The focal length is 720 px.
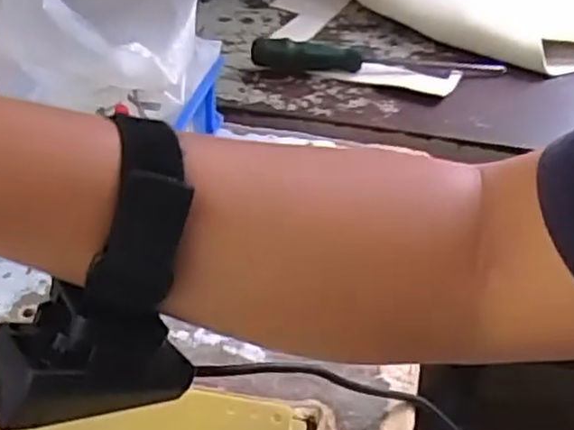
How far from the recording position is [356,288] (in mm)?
258

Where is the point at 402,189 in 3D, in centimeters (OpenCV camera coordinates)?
(4.5, -1.0, 28.3)

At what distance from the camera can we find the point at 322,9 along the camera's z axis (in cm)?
84.5

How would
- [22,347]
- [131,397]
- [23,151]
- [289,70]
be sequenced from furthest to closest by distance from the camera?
[289,70], [131,397], [22,347], [23,151]

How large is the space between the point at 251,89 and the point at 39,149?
49.3 cm

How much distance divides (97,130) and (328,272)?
0.093 m

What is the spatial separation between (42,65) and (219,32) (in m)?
0.375

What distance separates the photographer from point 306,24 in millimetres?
820

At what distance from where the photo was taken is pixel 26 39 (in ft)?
1.439

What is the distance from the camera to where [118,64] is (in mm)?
430

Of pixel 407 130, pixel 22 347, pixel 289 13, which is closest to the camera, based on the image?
pixel 22 347

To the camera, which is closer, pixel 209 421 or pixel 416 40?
pixel 209 421

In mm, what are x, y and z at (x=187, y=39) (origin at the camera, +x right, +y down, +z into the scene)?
(-68, -120, 487)

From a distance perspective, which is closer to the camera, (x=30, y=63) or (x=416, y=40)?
(x=30, y=63)

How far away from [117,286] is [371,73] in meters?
0.529

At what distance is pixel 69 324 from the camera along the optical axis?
234 millimetres

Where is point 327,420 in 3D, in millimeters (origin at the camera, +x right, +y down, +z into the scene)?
(23, 116, 405)

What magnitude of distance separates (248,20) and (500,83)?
0.936ft

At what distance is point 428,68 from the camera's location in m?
0.738

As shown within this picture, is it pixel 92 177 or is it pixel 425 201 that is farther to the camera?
pixel 425 201

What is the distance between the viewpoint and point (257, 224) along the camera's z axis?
0.805 feet

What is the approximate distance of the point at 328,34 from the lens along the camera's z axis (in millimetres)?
811

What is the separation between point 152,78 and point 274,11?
0.417m
